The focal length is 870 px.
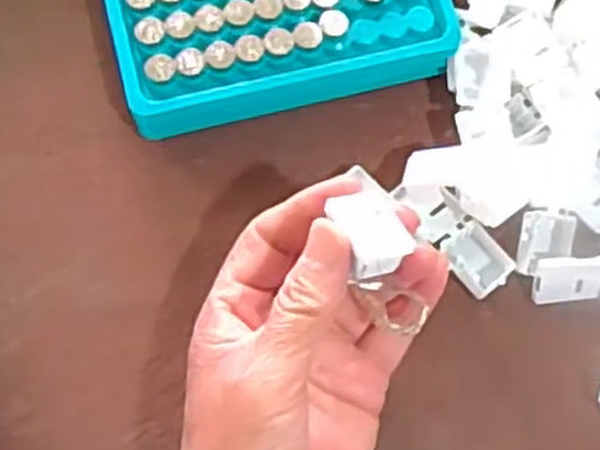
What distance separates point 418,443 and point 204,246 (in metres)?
0.112

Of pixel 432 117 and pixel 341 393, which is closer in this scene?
pixel 341 393

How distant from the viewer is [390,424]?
32.4 centimetres

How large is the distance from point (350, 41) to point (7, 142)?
145mm

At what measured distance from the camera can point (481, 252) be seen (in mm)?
340

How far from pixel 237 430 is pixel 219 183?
0.392ft

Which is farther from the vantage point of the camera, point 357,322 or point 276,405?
point 357,322

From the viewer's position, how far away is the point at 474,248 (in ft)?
1.118

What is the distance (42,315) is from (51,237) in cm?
3.1

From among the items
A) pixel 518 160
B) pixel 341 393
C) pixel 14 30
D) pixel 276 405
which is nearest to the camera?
pixel 276 405

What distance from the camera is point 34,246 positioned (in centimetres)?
34.4

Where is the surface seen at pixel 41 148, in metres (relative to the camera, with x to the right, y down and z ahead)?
(-0.105, -0.031, 0.360)

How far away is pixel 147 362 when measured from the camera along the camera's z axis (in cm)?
33.3

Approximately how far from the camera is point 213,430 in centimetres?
26.9

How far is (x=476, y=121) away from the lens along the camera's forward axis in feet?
1.117

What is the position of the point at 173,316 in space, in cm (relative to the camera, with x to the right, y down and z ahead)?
(-4.9, 3.5, 33.9)

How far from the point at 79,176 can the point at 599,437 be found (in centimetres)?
22.7

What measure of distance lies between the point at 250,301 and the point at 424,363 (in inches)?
3.04

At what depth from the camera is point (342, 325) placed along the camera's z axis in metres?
0.312

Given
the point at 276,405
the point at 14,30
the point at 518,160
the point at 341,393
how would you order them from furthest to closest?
the point at 14,30
the point at 518,160
the point at 341,393
the point at 276,405

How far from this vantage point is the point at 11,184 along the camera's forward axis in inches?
13.95

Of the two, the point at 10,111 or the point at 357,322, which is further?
the point at 10,111

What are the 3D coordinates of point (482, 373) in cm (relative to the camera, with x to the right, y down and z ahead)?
(7.1, 5.7, 33.1)
